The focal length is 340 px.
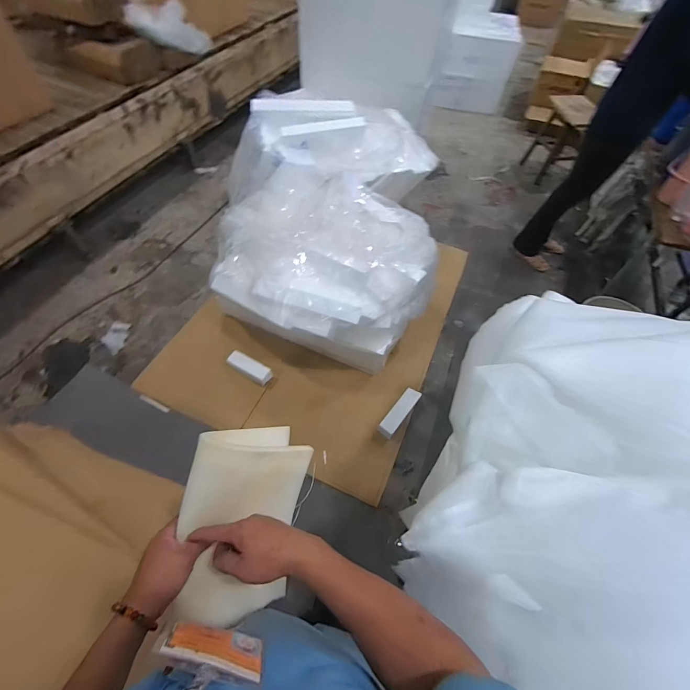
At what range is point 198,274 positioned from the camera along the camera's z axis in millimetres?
1960

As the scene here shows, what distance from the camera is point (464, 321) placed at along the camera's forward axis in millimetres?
1801

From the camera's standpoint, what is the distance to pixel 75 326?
1.756m

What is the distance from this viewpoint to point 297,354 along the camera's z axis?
1.760 metres

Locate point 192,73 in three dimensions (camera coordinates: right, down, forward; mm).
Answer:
(-993, -1770, 2207)

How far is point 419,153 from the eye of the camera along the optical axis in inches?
74.18

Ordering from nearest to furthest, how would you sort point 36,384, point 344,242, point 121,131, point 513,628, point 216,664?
point 216,664 → point 513,628 → point 344,242 → point 36,384 → point 121,131

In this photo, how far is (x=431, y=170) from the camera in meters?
1.856

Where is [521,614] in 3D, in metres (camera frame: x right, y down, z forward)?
(0.216, 0.330, 0.415)

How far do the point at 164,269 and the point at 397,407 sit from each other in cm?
146.8

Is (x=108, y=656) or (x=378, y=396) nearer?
(x=108, y=656)

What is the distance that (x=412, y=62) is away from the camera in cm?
204.2

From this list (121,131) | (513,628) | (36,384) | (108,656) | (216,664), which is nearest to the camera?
(216,664)

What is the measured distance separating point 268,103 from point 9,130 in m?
1.239

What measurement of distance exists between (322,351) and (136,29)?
2.176 metres

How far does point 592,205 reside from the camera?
218.6 centimetres

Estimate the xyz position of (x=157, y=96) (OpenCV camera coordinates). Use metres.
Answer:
(-1.144, -1.519, 2.074)

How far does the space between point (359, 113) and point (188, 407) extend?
5.746ft

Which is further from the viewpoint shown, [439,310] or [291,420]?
[439,310]

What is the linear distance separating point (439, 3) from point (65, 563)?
2.931 meters

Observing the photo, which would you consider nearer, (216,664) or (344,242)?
(216,664)

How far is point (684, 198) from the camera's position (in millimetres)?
1309

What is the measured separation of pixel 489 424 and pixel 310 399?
1183 mm
